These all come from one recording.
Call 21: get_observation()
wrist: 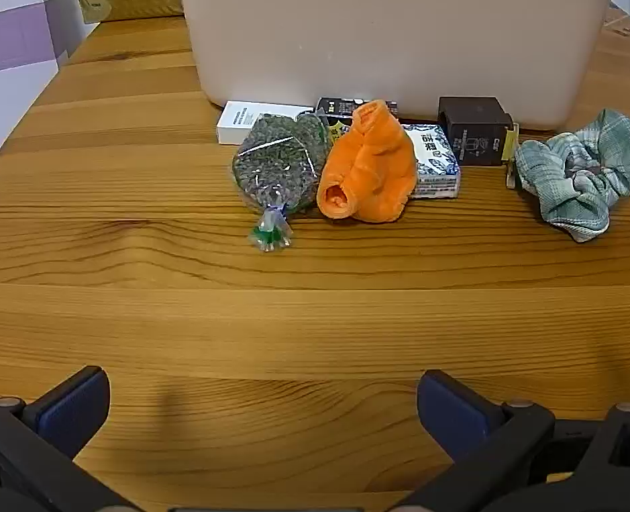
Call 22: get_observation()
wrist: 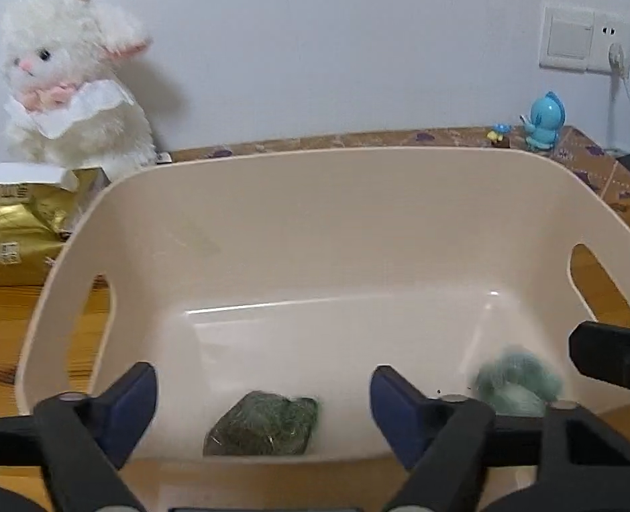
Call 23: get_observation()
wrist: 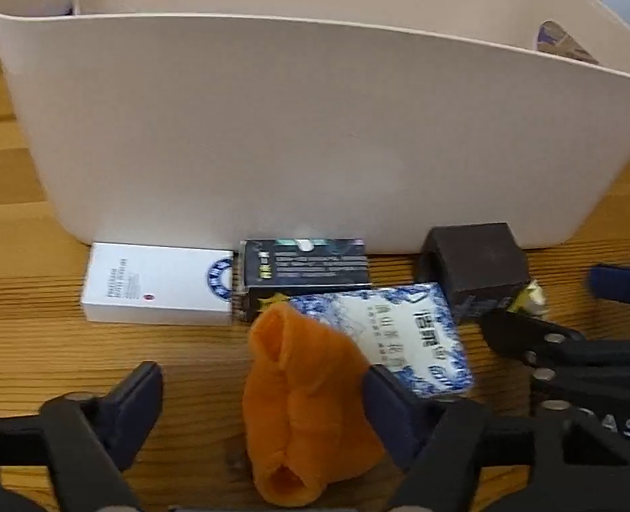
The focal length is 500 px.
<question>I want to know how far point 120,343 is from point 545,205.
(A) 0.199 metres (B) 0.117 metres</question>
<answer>(A)</answer>
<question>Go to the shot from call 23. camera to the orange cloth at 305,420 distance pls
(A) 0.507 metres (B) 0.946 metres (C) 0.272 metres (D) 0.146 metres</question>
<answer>(D)</answer>
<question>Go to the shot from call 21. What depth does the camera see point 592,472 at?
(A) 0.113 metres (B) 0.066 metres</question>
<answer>(B)</answer>
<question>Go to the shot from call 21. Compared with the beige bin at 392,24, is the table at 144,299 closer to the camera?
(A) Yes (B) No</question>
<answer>(A)</answer>
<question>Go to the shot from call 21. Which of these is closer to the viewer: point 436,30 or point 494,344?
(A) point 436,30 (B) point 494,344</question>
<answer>(B)</answer>
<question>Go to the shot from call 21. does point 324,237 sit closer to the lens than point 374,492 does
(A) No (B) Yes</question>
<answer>(A)</answer>
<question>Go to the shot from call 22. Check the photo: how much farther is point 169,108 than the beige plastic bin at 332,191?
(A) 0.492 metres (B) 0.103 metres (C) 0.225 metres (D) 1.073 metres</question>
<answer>(C)</answer>
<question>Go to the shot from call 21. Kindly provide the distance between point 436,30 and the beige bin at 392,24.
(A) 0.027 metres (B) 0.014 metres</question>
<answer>(A)</answer>
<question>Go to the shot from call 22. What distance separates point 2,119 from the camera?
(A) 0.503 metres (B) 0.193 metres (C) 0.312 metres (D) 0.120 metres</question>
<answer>(A)</answer>
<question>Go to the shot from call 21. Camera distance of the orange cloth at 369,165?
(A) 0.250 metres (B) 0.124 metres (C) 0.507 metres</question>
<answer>(A)</answer>
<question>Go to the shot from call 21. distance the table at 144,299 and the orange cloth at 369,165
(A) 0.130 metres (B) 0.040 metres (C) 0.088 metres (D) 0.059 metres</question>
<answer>(A)</answer>
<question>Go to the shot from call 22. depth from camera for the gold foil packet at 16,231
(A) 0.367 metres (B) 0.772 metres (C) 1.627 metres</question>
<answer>(A)</answer>
